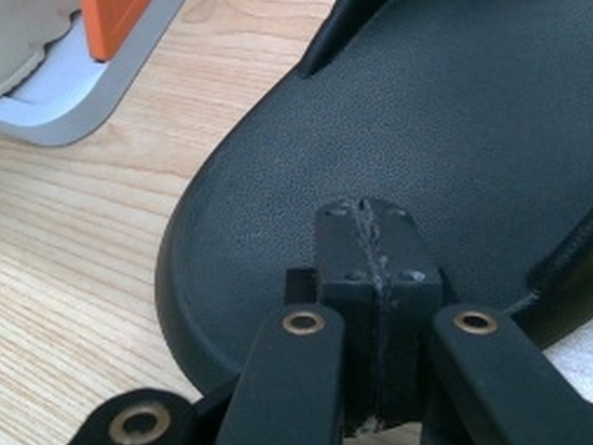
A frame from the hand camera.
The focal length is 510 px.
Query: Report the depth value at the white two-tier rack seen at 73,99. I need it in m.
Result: ~0.172 m
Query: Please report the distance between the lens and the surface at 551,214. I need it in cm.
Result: ~10.1 cm
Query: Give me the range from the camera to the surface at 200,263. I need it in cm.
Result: ~11.9 cm
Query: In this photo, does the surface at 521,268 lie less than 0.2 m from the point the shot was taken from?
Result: Yep
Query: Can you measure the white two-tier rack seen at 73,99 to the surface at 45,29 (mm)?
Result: ~32 mm
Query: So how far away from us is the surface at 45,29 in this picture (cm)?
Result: ~18.2 cm
